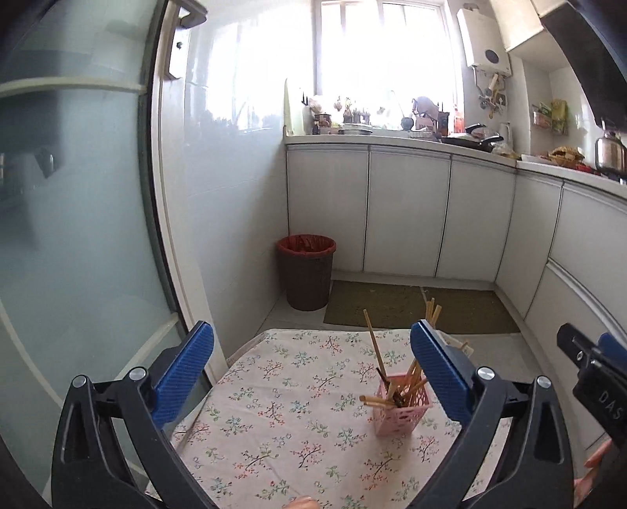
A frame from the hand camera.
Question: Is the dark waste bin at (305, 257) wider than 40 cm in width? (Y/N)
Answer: N.

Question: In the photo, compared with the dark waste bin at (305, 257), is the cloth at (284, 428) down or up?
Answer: Down.

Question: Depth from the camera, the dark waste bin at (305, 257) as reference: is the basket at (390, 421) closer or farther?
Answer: Closer.

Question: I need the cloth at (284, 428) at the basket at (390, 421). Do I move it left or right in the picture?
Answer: Right.

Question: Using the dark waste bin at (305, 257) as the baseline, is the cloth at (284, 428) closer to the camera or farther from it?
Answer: Closer.

